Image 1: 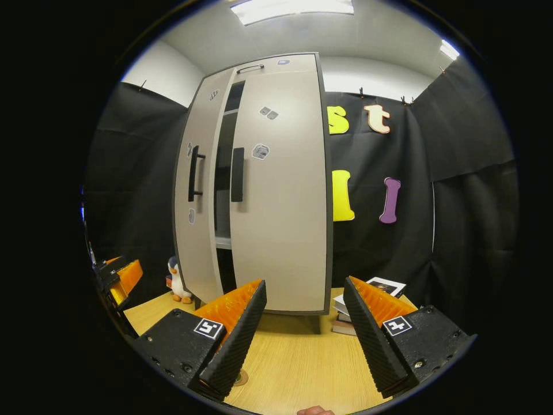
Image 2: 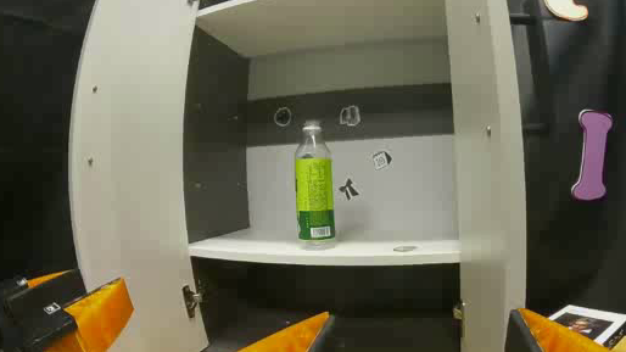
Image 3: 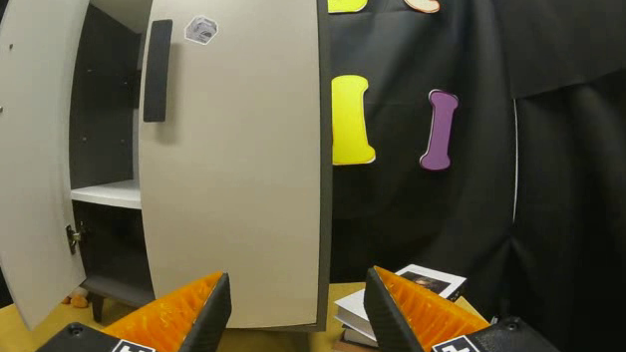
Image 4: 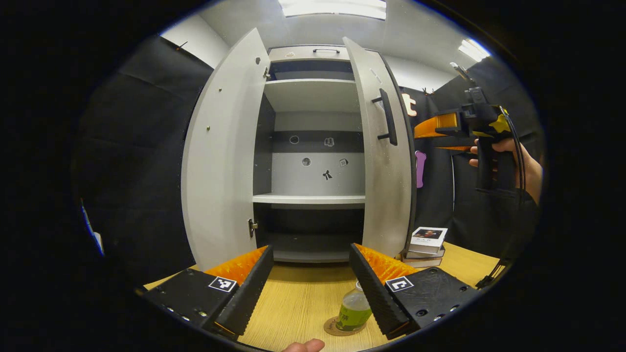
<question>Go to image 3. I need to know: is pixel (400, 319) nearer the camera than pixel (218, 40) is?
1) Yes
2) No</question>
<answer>1</answer>
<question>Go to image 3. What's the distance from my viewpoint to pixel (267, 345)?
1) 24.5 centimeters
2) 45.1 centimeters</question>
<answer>2</answer>
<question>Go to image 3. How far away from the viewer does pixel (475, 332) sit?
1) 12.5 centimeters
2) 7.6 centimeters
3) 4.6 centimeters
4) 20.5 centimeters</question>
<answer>2</answer>
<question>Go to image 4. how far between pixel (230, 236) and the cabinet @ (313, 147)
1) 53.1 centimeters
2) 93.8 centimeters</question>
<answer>1</answer>
